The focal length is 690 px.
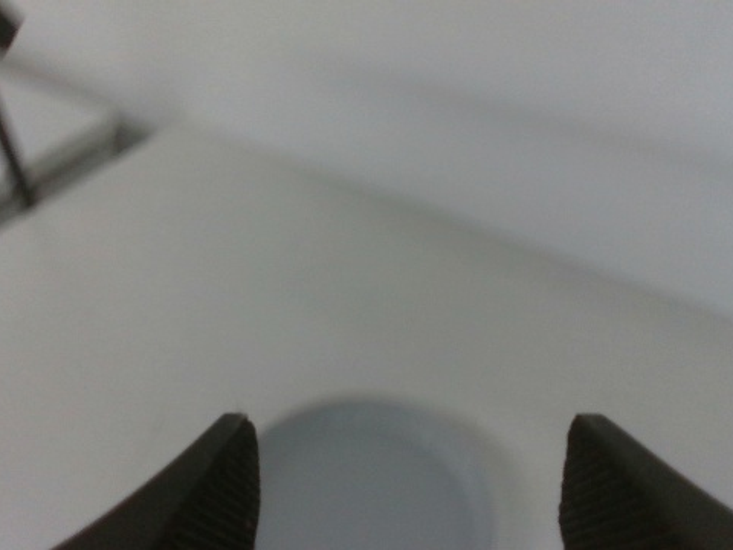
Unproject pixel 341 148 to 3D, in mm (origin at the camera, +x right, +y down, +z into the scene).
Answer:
(-28, -139, 762)

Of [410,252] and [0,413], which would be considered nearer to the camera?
[0,413]

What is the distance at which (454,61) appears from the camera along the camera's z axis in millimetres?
609

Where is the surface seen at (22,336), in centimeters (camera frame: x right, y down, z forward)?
(-31.1, 5.6, 62.6)

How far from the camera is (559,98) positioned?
570 mm

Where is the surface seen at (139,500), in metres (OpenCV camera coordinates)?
(-0.028, 0.028, 0.086)

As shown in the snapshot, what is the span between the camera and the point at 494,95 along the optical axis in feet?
1.98

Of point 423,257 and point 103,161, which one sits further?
point 103,161

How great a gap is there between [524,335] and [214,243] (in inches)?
12.93

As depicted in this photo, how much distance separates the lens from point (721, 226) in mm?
550

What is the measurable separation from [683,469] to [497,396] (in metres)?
0.14

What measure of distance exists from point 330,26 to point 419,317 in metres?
0.29

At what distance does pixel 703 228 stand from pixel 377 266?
28.1 centimetres

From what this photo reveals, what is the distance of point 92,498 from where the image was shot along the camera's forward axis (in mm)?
492

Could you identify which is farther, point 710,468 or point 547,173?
point 547,173

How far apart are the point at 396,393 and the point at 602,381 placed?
15.9 centimetres

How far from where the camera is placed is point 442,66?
61.8cm

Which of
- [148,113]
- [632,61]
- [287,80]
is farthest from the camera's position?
[148,113]

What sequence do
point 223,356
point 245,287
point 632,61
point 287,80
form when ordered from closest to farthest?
point 632,61 < point 223,356 < point 245,287 < point 287,80

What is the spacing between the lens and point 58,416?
55.1 centimetres

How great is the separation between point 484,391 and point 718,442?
0.17 meters

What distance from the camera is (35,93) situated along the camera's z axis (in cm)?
101.5

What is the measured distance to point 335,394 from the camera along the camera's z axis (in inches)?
21.44
